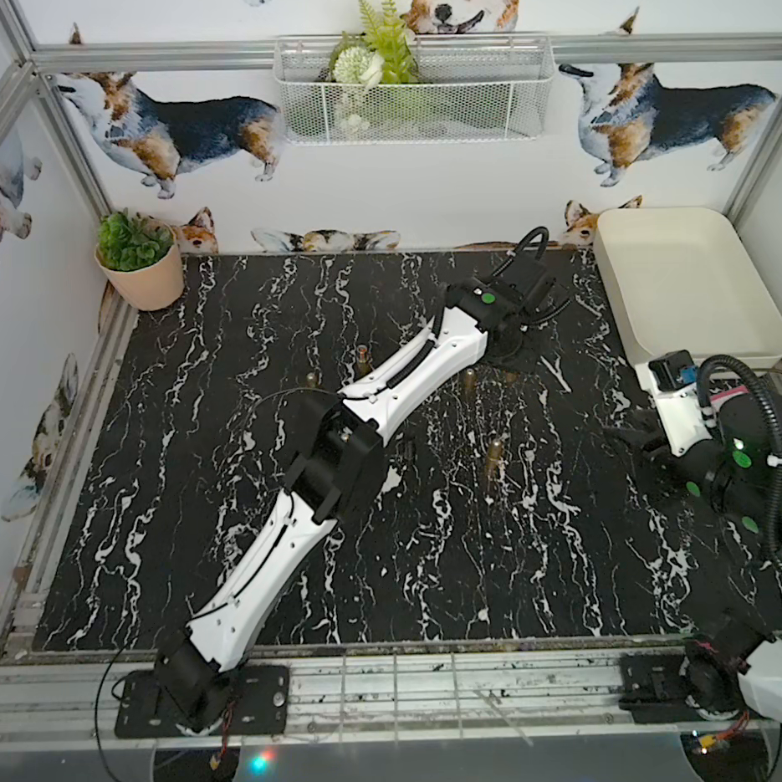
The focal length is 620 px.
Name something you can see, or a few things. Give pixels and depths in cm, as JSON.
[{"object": "white wire basket", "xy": [388, 88], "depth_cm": 85.7}, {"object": "green fern with white flower", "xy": [385, 53], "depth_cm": 83.2}, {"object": "potted green plant", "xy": [139, 252], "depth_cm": 105.4}]
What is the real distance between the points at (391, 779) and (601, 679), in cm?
28.2
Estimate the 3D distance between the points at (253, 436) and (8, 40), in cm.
67.8
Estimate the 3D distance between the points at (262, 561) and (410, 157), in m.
0.72
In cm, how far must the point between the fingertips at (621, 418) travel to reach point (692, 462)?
12.1
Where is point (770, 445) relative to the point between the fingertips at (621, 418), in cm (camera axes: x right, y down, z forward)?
3.6, -1.8, -21.6
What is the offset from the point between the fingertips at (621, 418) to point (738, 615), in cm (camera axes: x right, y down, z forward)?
12.9, 21.8, 0.2
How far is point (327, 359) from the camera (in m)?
1.08
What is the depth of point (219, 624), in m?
0.65
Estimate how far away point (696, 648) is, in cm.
67.6
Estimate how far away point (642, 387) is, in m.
0.61
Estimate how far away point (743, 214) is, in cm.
118.4
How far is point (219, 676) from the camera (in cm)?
64.2
